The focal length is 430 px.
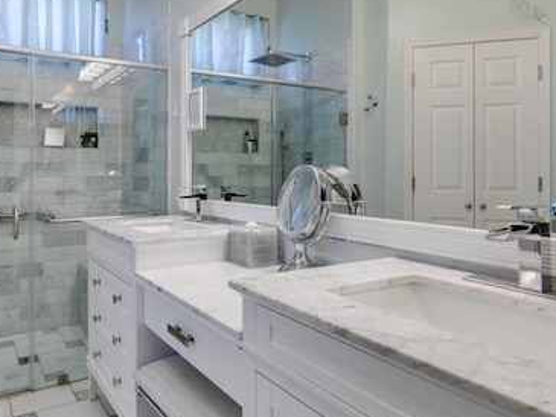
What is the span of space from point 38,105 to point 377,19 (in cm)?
212

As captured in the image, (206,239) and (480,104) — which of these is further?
(206,239)

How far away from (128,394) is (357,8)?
156 centimetres

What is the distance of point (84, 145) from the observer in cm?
274

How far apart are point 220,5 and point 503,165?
4.64 feet

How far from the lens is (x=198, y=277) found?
143 cm

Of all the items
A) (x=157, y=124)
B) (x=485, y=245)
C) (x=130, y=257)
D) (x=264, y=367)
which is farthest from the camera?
(x=157, y=124)

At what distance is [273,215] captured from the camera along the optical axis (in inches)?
70.8

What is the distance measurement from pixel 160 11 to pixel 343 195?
1846 millimetres

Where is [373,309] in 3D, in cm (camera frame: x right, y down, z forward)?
(15, 17, 81)

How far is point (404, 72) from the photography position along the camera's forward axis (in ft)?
4.21

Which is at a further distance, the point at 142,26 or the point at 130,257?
the point at 142,26

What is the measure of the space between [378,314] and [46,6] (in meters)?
3.14

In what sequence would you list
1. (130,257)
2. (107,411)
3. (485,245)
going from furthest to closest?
(107,411)
(130,257)
(485,245)

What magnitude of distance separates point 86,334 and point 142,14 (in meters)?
2.11

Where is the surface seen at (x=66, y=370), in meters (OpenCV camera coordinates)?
(-1.16, 0.89, 2.29)

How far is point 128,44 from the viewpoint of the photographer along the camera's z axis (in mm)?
3038

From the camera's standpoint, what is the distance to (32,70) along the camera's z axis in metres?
2.38

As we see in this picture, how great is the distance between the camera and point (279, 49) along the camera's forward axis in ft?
5.70

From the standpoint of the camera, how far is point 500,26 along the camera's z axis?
1080 millimetres

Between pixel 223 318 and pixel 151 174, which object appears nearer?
pixel 223 318

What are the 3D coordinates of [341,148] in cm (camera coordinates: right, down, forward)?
(20, -20, 148)

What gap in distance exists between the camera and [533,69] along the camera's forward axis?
105cm
